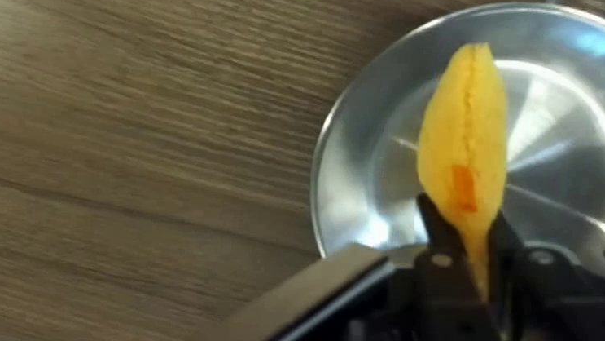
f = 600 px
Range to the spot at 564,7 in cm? 18.9 centimetres
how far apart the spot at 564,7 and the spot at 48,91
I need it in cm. 19.9 centimetres
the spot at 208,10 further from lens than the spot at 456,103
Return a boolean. true
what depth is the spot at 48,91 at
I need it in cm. 25.2 centimetres
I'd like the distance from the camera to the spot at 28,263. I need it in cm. 28.5 centimetres
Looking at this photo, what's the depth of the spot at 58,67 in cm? 24.8 centimetres
